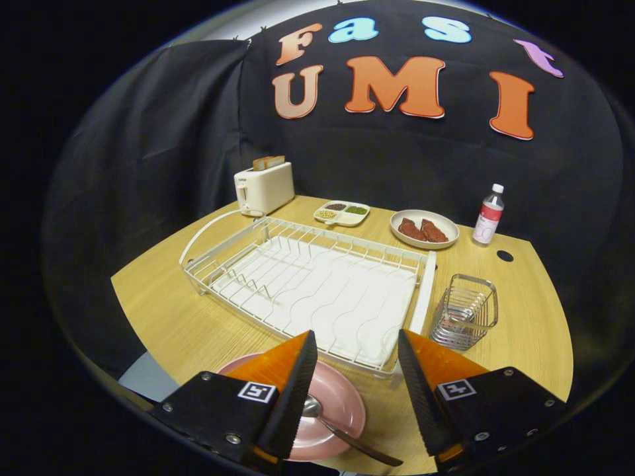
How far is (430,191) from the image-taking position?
0.629 m

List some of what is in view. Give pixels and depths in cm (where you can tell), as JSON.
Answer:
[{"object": "white wire dish rack", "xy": [309, 283]}, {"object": "light wooden table", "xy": [190, 324], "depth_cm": 29.8}]

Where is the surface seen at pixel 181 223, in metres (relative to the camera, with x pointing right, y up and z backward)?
(-0.704, 0.093, -0.951)

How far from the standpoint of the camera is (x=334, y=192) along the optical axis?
85.4cm

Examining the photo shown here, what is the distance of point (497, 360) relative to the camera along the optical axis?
172 mm

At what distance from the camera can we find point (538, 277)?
0.299 metres

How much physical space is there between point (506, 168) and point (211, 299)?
0.851 m

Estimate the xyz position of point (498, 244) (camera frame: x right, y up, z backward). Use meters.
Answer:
(0.500, -0.017, -0.451)

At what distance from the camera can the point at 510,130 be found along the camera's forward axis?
0.363 m

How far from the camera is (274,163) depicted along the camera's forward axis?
0.660m

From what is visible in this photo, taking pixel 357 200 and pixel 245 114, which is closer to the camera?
pixel 357 200

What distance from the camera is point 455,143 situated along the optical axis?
0.503 metres

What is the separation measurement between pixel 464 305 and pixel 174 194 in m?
1.177

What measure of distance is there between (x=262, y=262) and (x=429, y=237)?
39.7 centimetres

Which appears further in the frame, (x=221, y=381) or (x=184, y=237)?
(x=184, y=237)

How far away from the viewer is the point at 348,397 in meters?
0.178

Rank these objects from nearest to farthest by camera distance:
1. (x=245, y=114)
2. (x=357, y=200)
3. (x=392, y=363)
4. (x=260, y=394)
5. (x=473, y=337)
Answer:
(x=260, y=394) < (x=473, y=337) < (x=392, y=363) < (x=357, y=200) < (x=245, y=114)

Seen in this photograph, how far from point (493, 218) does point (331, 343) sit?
0.499 m
